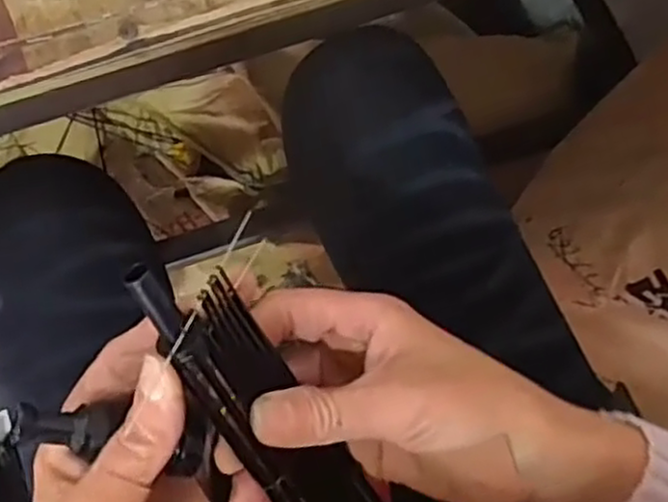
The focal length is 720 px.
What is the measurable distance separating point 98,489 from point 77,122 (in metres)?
0.880

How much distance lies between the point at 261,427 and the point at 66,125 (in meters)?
0.882

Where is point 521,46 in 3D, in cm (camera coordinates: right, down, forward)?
(25.1, -27.8, 99.2)

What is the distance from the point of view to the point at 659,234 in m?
0.638

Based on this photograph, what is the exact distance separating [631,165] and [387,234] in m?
0.396

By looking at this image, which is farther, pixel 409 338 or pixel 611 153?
pixel 611 153

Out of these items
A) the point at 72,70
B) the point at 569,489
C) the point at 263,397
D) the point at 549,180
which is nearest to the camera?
the point at 263,397

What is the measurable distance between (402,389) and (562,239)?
0.528 m

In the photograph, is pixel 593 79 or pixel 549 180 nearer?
pixel 549 180

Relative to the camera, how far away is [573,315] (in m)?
0.849

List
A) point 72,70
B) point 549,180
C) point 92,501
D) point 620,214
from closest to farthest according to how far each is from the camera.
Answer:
1. point 92,501
2. point 72,70
3. point 620,214
4. point 549,180

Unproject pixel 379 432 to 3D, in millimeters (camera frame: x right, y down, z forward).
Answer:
(15, 66, 276)

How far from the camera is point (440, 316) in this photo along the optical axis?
1.334ft

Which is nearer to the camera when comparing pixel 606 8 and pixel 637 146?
pixel 637 146

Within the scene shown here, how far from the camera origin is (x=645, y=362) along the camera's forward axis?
88.1 centimetres

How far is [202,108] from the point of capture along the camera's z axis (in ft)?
3.311

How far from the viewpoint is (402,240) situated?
0.406 meters

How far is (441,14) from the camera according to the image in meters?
1.079

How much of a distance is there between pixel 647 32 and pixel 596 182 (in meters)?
0.306

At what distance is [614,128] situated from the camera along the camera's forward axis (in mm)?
763

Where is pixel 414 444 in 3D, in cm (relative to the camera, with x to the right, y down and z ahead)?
(2.8, 7.0, 27.9)

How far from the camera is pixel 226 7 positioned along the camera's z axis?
35.4cm

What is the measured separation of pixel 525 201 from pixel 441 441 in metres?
0.607
